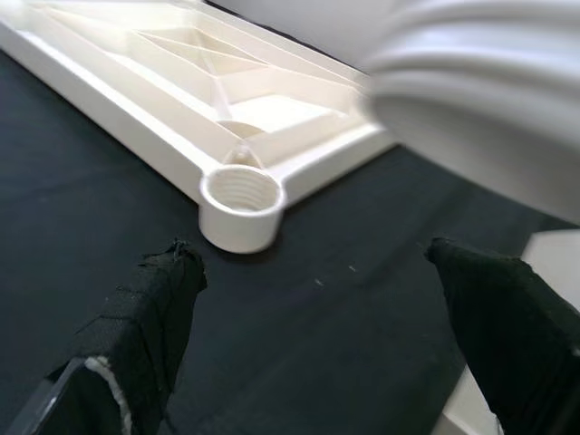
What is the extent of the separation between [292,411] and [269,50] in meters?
0.46

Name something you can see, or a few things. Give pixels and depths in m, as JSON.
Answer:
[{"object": "threaded socket", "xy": [240, 201], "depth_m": 0.242}]

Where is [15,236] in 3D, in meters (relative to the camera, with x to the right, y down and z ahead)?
(-0.157, 0.008, 0.207)

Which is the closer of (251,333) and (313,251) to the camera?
(251,333)

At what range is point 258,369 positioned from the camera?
17.2 cm

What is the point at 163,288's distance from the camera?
7.5 centimetres

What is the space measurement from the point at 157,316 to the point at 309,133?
0.797 ft

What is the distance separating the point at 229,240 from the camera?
0.731 ft

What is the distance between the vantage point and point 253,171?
240 mm

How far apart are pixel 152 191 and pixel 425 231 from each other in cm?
20.3

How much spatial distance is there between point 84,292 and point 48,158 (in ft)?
0.45

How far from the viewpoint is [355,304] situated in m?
0.21

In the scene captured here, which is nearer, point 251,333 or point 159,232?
point 251,333

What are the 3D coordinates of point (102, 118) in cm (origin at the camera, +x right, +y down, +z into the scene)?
(-15.5, -8.4, 29.8)

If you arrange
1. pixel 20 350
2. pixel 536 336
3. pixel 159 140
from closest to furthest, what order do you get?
pixel 536 336 → pixel 20 350 → pixel 159 140

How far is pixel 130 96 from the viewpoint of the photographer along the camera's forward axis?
1.069 ft

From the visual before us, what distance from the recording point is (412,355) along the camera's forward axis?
0.19 metres

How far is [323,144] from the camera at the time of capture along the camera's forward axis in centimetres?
30.6
